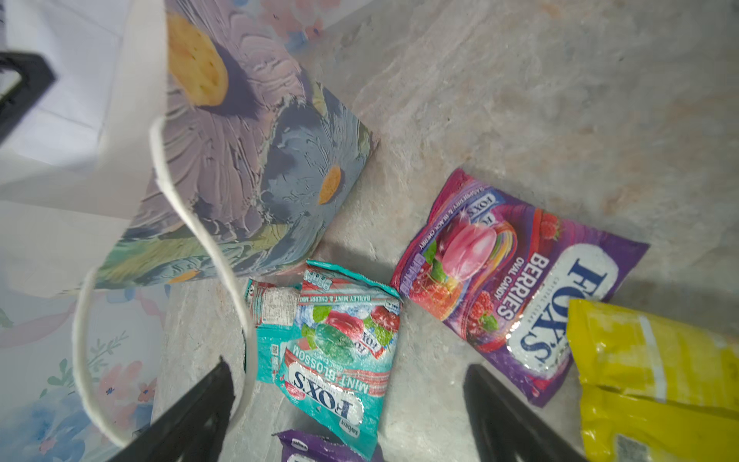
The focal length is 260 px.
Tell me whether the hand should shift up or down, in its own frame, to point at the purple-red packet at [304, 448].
For pointing at the purple-red packet at [304, 448], the required vertical shift in the gripper's own frame is down.

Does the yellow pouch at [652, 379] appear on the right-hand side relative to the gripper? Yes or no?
Yes.

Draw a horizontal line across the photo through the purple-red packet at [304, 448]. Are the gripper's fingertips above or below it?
In the photo, the gripper's fingertips are above the purple-red packet at [304, 448].

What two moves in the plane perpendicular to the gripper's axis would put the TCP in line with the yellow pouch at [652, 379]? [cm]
To line the gripper up with the yellow pouch at [652, 379] in its own frame, it should move 17.8 centimetres to the right and 5.2 centimetres down.

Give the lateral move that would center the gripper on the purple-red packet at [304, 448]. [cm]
Roughly 5.1 centimetres to the left for the purple-red packet at [304, 448].

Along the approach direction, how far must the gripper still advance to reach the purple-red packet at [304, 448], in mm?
Around 105 millimetres to go.

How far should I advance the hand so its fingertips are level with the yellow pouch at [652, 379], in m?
0.035 metres forward.

